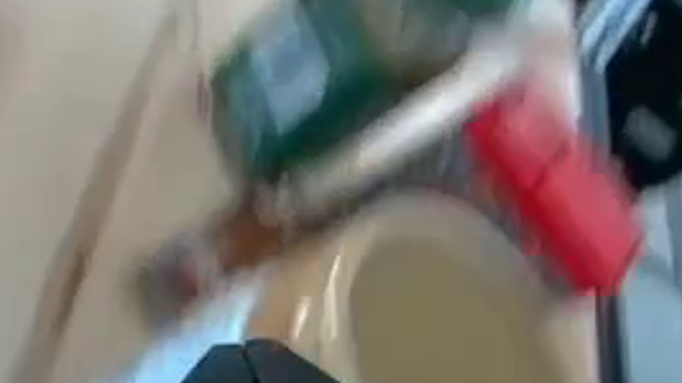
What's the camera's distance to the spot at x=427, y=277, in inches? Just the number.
6.1
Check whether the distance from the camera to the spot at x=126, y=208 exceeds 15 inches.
No.
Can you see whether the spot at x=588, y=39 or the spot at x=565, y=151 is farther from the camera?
spot at x=588, y=39
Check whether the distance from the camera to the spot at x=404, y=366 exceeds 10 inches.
No.
